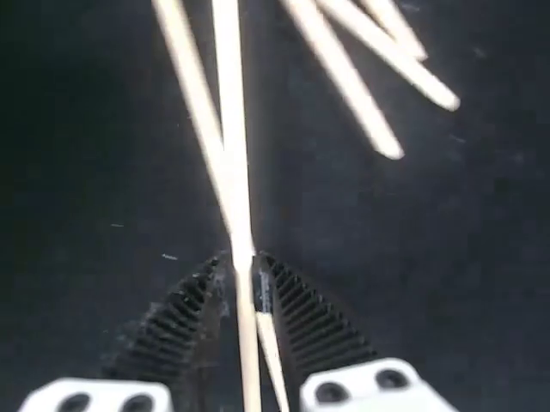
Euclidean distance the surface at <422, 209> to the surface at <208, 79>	9.4 cm
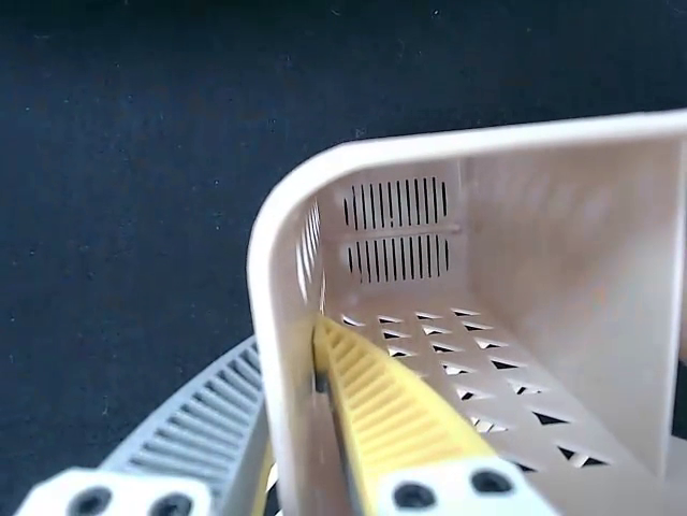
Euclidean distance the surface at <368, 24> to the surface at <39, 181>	20.9 cm
